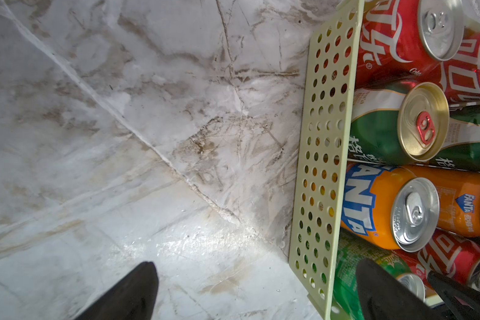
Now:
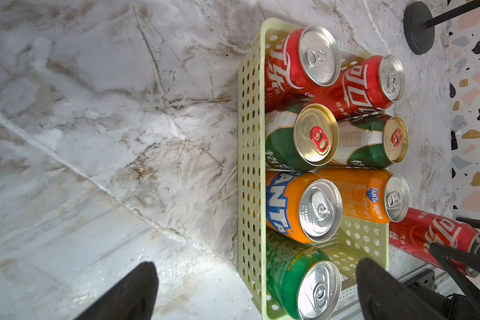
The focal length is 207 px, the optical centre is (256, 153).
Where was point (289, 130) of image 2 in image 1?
[391, 114]
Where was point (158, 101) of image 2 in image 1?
[223, 70]
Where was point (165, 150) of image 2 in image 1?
[227, 125]
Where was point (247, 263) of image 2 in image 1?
[304, 257]
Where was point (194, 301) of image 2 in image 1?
[242, 286]
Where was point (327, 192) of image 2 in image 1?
[423, 194]
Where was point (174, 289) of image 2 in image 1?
[225, 270]
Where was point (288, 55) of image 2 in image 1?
[400, 17]
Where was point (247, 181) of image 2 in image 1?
[314, 169]
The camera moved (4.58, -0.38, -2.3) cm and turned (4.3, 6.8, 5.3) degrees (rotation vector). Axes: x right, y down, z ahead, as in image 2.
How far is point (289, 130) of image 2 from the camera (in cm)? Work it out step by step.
Match in image 1: (391, 114)
Lens distortion: small
Corrected for the turn = (391, 114) rotated by (-4.3, -6.8, -5.3) degrees = (354, 122)
Shift in x = 354 − 289 = 65 px
Pixels from centre = 354 − 256 = 98 px
Depth = (focal length × move right − pixels from centre × move ahead) / shift = (207 × 4.58 − 98 × (-2.3)) / 65 = (948.06 − (-225.4)) / 65 = 1173.46 / 65 = 18.1 cm
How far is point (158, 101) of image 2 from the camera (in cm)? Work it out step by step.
Match in image 1: (223, 70)
Lens distortion: small
Corrected for the turn = (223, 70) rotated by (-4.3, -6.8, -5.3) degrees = (192, 90)
Shift in x = 192 − 158 = 34 px
Pixels from centre = 192 − 256 = -64 px
Depth = (focal length × move right − pixels from centre × move ahead) / shift = (207 × 4.58 − (-64) × (-2.3)) / 34 = (948.06 − 147.2) / 34 = 800.86 / 34 = 23.6 cm
